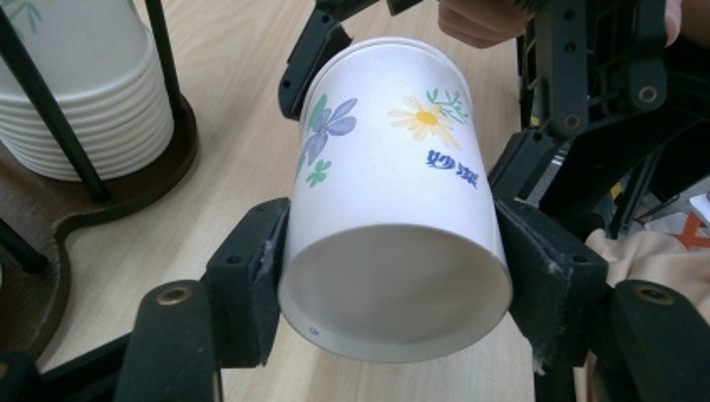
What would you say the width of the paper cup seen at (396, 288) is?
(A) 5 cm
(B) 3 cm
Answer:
A
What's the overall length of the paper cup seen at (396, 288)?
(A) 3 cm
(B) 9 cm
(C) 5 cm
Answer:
B
